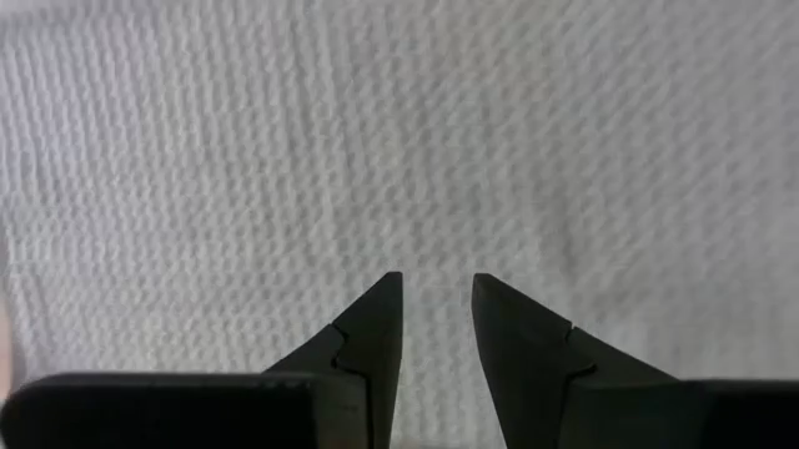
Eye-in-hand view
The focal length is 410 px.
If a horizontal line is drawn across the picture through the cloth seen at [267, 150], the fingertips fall below it.
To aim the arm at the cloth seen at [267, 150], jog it 6.5 cm to the left and 3.0 cm up.
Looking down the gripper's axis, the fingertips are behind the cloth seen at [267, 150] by 6.8 cm.
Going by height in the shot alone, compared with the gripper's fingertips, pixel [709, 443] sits lower.
